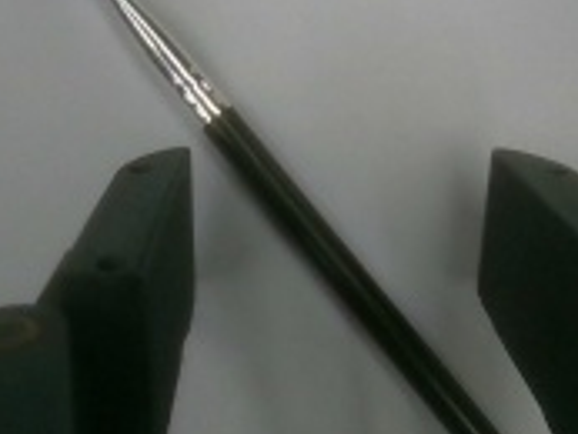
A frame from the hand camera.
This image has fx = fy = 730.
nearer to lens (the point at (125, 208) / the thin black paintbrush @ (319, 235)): the point at (125, 208)
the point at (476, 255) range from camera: 0.116m
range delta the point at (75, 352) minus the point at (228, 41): -0.045m
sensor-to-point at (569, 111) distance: 0.115m
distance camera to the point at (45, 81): 0.112m
